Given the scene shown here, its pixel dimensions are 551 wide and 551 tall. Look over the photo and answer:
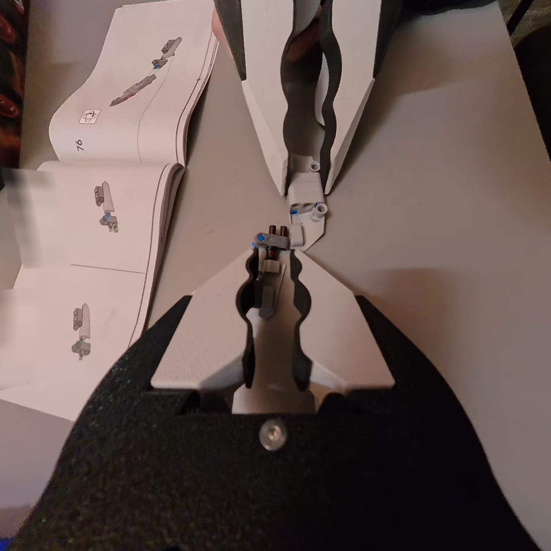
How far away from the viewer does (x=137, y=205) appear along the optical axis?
172 mm

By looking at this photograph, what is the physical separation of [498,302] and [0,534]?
33.9 cm

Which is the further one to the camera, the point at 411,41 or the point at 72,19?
the point at 72,19

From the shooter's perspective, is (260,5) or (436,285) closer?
(260,5)

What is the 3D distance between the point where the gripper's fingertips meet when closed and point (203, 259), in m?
0.055

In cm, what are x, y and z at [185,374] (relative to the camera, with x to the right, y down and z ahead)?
(-2.6, 2.8, 6.6)

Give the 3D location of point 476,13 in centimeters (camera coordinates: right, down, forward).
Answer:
(15.2, -19.8, 17.5)

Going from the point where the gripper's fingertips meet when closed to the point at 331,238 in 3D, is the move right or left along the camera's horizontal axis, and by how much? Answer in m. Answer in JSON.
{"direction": "right", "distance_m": 0.038}

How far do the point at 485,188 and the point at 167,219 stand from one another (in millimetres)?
218

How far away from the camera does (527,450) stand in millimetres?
115

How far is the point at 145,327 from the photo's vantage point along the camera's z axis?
0.541 ft

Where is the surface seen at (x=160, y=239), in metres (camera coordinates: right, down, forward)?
(-0.085, -0.027, 0.171)

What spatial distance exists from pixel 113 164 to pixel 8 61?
0.640 feet

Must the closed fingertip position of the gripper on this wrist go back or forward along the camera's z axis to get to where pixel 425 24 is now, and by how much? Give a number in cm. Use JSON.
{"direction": "forward", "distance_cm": 2.8}

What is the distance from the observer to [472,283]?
0.136 m

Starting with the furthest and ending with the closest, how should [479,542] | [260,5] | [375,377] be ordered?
[260,5] > [375,377] > [479,542]

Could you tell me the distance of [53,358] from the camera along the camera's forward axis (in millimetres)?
169

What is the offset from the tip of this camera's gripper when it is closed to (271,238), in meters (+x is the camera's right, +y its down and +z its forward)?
(-0.003, -0.010, -0.002)

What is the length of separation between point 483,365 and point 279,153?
165 mm

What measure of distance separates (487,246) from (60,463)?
0.677 feet

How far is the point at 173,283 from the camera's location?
0.169 meters

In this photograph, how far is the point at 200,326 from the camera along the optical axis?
82 millimetres

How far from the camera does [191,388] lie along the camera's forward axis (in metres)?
0.063

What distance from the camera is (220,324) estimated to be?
82mm

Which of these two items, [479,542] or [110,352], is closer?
[479,542]

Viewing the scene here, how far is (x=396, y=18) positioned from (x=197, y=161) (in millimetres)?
148

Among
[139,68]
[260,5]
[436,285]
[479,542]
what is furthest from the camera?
[139,68]
